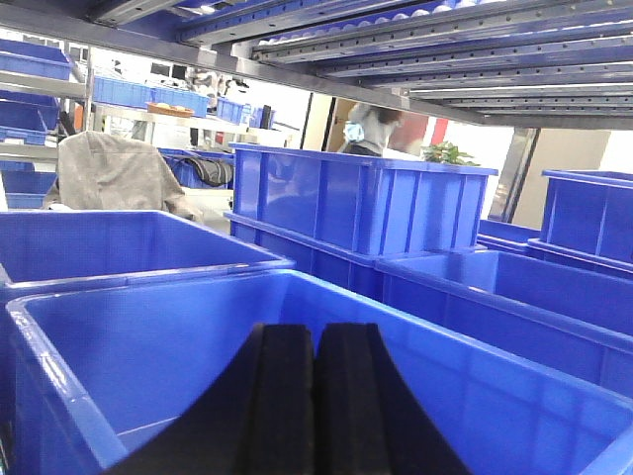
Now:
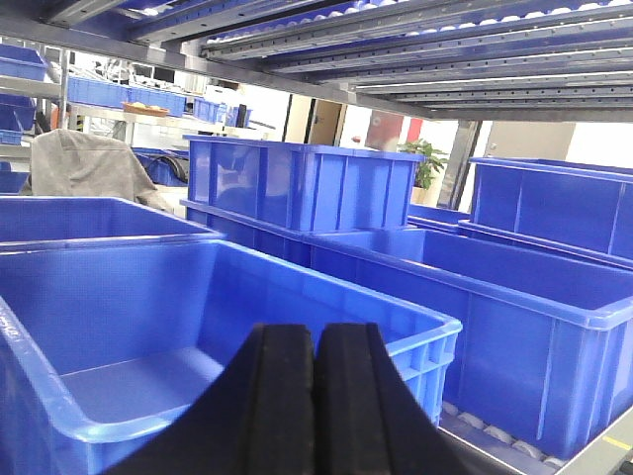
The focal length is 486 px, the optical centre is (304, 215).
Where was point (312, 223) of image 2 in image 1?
[381, 246]
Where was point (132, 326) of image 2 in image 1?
[196, 372]
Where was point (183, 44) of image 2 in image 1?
[234, 45]
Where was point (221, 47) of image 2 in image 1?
[275, 50]
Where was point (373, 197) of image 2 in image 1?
[444, 216]
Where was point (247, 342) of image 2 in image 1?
on the gripper
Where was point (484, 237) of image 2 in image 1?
[558, 259]
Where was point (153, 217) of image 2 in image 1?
[207, 237]
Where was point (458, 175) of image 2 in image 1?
[513, 186]
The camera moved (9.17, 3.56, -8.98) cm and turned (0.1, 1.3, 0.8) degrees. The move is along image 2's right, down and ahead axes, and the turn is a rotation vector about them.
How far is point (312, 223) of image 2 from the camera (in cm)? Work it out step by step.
In image 1: (381, 246)
Lens distortion: small
With the camera's turn undone = (381, 246) rotated by (-0.1, -1.3, -0.8) degrees = (370, 246)
Disparity in x = 370 − 312 = 58 px
Pixels from centre = 370 − 304 = 66 px
Depth = (focal length × move right − pixels from centre × move ahead) ÷ disparity = (486 × 9.17 − 66 × (-8.98)) ÷ 58 = (4456.62 − (-592.68)) ÷ 58 = 5049.3 ÷ 58 = 87.1 cm
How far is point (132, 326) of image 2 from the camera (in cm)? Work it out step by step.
In image 1: (196, 372)
Lens distortion: small
With the camera's turn undone = (196, 372) rotated by (-0.1, -1.3, -0.8) degrees = (187, 375)
Disparity in x = 187 − 132 = 55 px
Pixels from centre = 187 − 304 = -117 px
Depth = (focal length × move right − pixels from centre × move ahead) ÷ disparity = (486 × 9.17 − (-117) × (-8.98)) ÷ 55 = (4456.62 − 1050.66) ÷ 55 = 3405.96 ÷ 55 = 61.9 cm
